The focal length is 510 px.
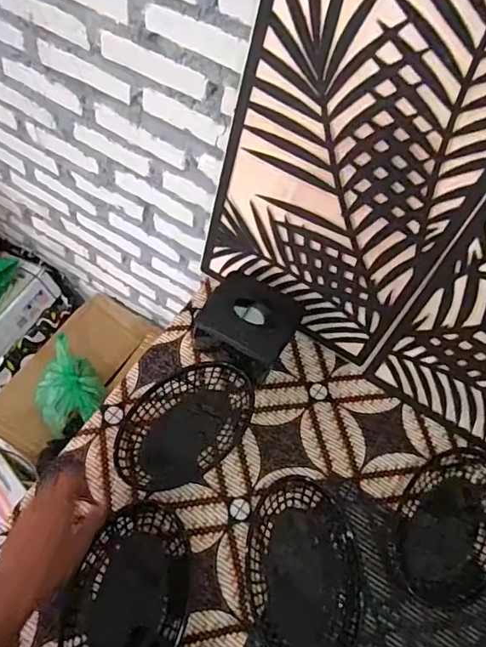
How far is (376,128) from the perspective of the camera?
0.577 metres

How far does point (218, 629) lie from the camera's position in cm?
57.9

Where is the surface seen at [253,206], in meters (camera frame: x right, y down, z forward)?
(0.011, -0.163, 0.718)

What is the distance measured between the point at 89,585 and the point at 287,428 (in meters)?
0.328

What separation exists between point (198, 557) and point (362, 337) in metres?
0.381

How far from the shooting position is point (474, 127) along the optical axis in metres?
0.529

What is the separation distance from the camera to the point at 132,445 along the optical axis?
0.673m

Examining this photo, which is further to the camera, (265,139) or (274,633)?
(265,139)

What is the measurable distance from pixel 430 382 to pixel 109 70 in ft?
2.261

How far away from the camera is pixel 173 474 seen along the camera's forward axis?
673mm

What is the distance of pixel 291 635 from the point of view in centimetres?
58.6

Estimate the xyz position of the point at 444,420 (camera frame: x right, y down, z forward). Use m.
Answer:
(0.289, 0.142, 0.768)

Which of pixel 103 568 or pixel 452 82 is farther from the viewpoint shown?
pixel 103 568

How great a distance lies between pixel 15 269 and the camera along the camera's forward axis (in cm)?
137.9

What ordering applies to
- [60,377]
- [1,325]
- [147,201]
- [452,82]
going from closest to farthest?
[452,82], [147,201], [60,377], [1,325]

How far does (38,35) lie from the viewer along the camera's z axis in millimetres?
844

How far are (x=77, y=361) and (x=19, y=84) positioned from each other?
62.5 cm

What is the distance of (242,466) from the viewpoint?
69.3cm

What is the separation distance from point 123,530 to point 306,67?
0.579 m

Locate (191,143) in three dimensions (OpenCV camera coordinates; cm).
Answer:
(-8.7, -29.4, 83.6)

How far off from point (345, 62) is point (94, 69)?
47.4cm

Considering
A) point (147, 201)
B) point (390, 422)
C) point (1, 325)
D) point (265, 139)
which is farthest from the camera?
point (1, 325)

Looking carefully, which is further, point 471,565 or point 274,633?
point 471,565
